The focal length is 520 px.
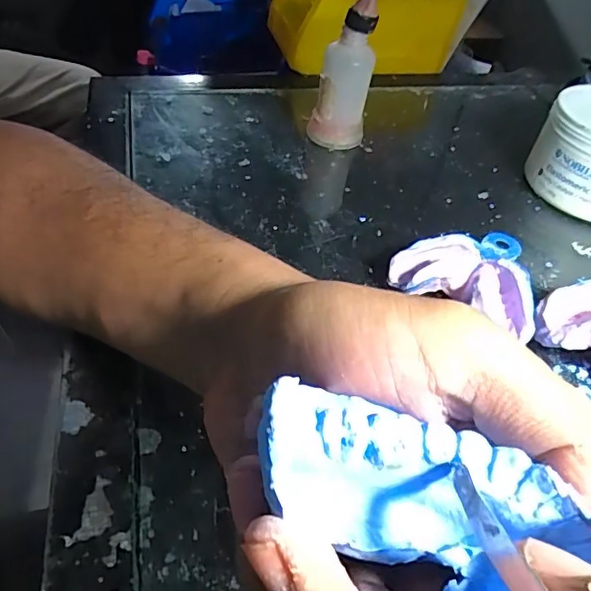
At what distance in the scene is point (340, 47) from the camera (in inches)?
13.91

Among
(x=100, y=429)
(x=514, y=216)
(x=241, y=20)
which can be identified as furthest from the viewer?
(x=241, y=20)

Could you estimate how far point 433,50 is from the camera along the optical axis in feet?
1.647

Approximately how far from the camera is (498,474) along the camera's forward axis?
0.392ft

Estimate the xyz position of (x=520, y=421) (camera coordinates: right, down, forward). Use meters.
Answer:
(0.049, 0.027, 0.124)

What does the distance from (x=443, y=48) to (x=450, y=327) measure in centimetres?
46.6

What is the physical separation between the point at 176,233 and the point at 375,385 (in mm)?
100

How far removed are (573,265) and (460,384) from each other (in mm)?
254

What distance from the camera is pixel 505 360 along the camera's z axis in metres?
0.126

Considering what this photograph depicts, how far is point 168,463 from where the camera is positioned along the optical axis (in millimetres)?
223

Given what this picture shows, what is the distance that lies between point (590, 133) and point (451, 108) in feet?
0.486

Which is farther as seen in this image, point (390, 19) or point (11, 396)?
point (11, 396)

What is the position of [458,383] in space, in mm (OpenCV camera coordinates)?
(37, 20, 128)

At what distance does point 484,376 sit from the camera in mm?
126

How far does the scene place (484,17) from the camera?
82.5 centimetres

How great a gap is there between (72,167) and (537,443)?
0.212 meters

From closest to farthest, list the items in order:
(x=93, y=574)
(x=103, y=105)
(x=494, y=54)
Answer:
(x=93, y=574) < (x=103, y=105) < (x=494, y=54)

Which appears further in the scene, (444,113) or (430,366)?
(444,113)

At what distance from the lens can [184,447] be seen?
22.7 centimetres

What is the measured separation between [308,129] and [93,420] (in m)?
0.269

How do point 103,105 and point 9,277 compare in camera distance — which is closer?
point 9,277

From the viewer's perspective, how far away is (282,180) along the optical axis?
0.364m

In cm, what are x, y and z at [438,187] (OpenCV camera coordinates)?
(10.2, -7.9, 38.0)
